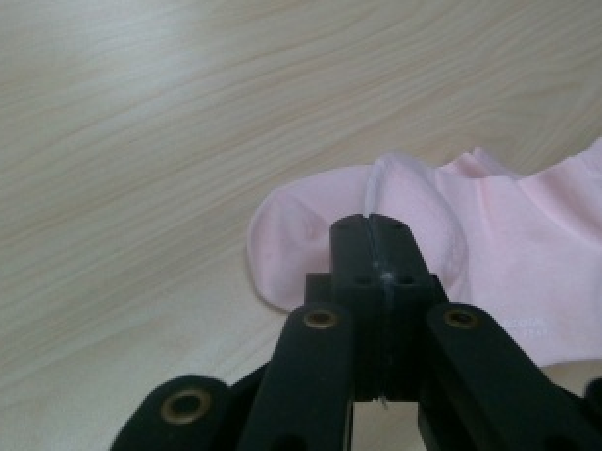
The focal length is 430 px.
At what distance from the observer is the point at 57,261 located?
0.620ft

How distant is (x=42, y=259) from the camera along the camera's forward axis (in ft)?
0.617

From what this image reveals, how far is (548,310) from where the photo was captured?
163 mm

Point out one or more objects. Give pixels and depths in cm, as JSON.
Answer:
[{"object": "sock", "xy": [536, 253], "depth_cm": 16.7}]

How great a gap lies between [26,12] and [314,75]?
0.171m

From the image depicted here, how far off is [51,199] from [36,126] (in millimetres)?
45

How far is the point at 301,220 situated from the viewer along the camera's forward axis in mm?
210

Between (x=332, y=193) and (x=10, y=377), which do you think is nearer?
(x=10, y=377)

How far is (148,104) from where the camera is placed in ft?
0.775

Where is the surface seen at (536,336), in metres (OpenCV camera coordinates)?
(0.092, 0.044, 0.161)

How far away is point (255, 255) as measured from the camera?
201 millimetres

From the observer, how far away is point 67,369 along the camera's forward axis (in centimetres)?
16.9

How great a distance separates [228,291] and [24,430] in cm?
8.8

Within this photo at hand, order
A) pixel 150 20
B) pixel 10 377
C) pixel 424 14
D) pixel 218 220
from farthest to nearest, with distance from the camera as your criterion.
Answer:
1. pixel 424 14
2. pixel 150 20
3. pixel 218 220
4. pixel 10 377

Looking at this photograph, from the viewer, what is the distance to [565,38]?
0.332 metres

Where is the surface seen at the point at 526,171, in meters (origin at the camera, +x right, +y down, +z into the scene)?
(0.138, -0.033, 0.252)

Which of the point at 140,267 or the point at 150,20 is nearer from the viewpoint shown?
the point at 140,267

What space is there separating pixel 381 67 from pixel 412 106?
3.7 cm
